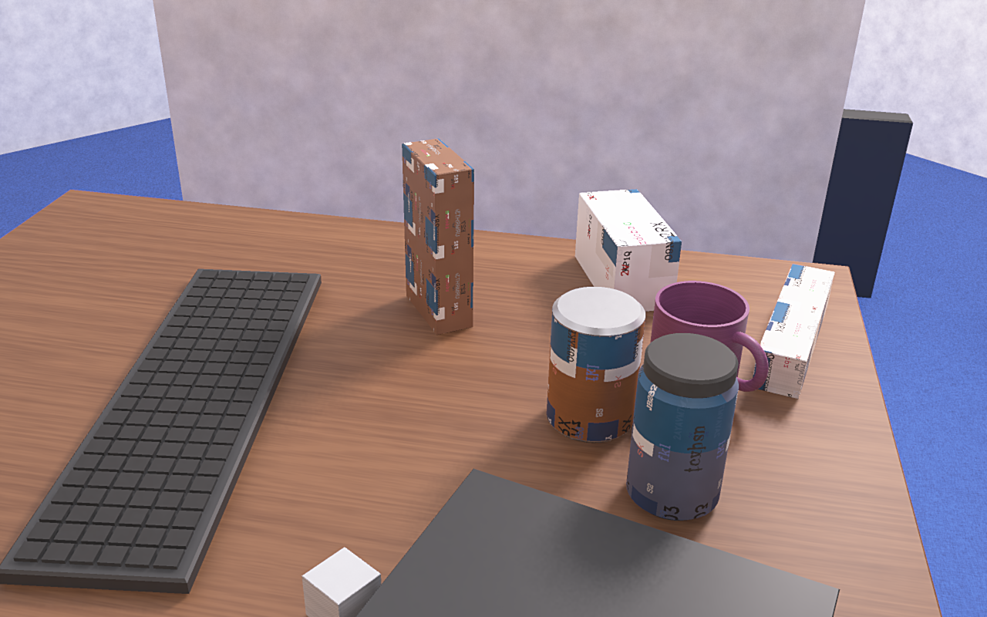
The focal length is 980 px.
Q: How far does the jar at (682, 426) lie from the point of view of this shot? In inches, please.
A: 26.7
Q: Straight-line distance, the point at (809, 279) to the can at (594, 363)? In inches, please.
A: 12.7
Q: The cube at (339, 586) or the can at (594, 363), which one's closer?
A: cube
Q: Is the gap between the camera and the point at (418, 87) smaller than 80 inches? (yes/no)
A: Yes.
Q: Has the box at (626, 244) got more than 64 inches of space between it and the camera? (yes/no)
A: No.
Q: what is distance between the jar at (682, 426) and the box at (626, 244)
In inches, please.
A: 12.1
